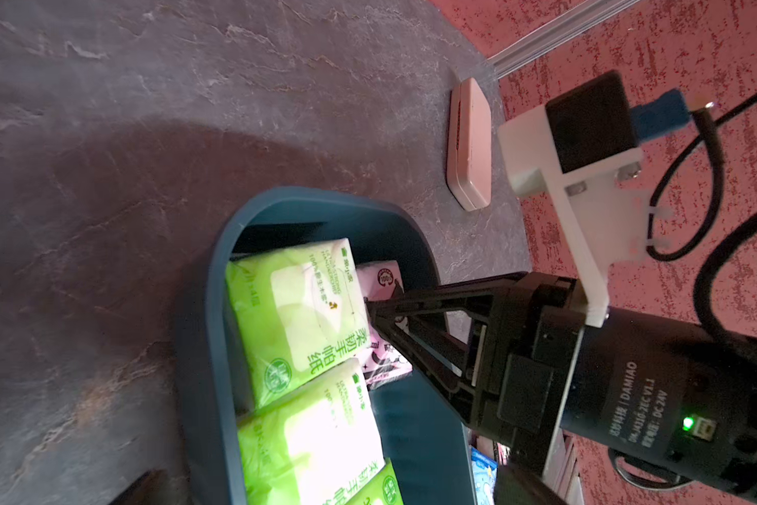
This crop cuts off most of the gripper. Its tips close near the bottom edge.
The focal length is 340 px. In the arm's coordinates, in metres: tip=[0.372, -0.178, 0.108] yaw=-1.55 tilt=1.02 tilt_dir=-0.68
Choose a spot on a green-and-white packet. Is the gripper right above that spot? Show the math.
Green-and-white packet: at (295, 291)
Spot straight below the gripper: (255, 462)
Error right in the picture: about 0.013 m
Error up in the picture: about 0.060 m
Picture right, in the arm's axes = (cos(yaw), sin(yaw)) = (cos(-1.55), sin(-1.55)) = (0.021, -1.000)
Picture up, in the arm's axes = (-sin(yaw), cos(yaw)) = (1.000, 0.021)
Move = error right * picture right + error up * picture up = 0.013 * (0.021, -1.000) + 0.060 * (1.000, 0.021) = (0.060, -0.012) m
New position = tip + move = (0.372, -0.178) + (0.060, -0.012) = (0.432, -0.190) m
Length of the move = sqrt(0.060^2 + (-0.012)^2) = 0.061 m
Lined up (within 0.02 m)? 0.061 >= 0.02, so no
